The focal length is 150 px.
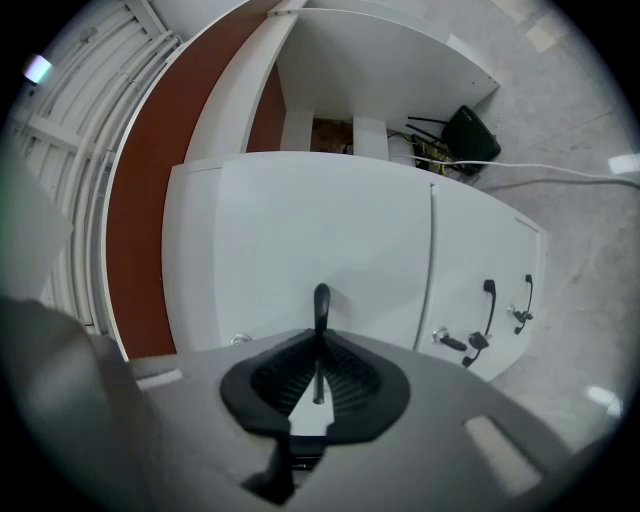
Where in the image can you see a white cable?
(542, 166)

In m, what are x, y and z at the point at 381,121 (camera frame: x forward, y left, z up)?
(0.517, -0.271, 0.601)

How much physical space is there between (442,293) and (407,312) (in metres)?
0.043

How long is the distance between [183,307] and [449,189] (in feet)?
0.964

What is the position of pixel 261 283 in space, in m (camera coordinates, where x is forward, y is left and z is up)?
(0.121, 0.050, -0.024)

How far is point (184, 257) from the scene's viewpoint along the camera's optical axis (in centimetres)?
11.3

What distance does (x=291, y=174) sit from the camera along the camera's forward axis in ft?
0.360

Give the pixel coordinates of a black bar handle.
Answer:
(320, 303)

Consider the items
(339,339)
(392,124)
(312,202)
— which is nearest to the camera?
(339,339)

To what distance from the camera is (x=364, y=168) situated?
11.3 cm

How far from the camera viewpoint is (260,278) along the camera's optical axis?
0.398 feet

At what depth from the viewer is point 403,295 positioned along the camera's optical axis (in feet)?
0.390

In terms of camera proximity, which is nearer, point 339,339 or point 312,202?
point 339,339

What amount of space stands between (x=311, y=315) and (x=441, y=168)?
2.611 ft

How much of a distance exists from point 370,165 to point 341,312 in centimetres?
12.4

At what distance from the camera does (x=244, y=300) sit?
0.396 feet

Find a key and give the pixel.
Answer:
[455, 343]

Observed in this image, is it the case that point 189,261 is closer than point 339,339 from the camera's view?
No

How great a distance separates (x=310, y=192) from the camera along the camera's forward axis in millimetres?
111

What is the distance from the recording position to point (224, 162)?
4.25 inches
